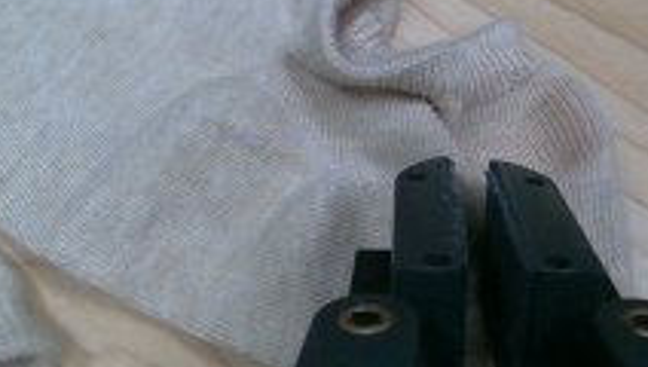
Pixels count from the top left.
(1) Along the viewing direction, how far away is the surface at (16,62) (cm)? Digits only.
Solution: 12
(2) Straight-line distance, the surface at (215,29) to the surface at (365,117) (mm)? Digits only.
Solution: 36
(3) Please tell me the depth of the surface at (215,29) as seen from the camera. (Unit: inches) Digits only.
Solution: 5
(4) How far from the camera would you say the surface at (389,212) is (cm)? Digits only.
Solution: 10
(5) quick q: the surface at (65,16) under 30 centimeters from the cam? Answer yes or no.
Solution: yes
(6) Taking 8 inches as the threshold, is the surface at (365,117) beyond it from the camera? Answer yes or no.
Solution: no
